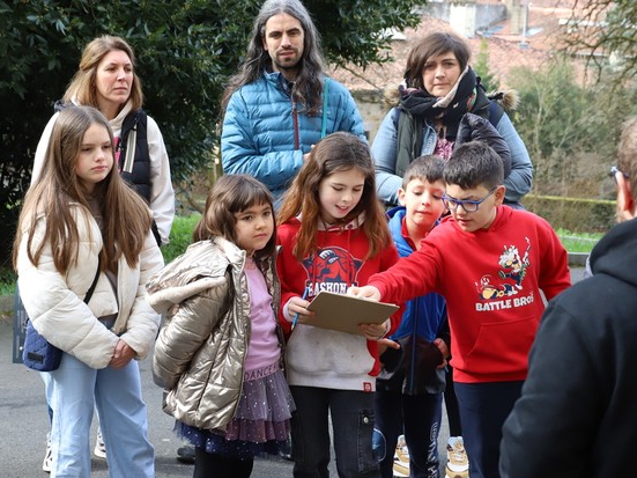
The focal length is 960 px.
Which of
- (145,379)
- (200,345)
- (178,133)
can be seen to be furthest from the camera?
(178,133)

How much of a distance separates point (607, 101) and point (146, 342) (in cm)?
2014

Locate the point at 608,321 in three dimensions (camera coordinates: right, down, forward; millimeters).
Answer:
(634, 179, 2073)

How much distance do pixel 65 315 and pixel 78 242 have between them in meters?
0.31

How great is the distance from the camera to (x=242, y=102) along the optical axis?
5087 millimetres

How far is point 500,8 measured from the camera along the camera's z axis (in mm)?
53130

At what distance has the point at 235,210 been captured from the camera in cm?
401

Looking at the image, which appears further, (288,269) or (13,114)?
(13,114)

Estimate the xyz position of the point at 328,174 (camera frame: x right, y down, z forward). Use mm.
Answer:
(45, -277, 4111)

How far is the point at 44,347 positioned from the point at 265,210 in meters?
1.07

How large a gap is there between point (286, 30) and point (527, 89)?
73.6 feet

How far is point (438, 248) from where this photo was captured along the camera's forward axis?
3961 mm

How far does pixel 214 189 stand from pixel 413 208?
1.05 meters

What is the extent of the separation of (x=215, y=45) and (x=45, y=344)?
22.5 feet

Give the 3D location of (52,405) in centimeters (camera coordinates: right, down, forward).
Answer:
(-116, 73, 425)

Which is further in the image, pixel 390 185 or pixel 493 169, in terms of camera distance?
pixel 390 185

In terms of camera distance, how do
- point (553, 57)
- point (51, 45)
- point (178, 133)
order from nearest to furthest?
point (51, 45)
point (178, 133)
point (553, 57)

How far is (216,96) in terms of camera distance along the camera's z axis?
432 inches

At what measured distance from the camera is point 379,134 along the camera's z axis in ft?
17.5

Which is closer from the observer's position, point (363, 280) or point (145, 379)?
point (363, 280)

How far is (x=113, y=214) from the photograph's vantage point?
4216mm

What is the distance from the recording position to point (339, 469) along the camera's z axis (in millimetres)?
4051

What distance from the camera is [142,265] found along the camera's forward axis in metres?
4.33
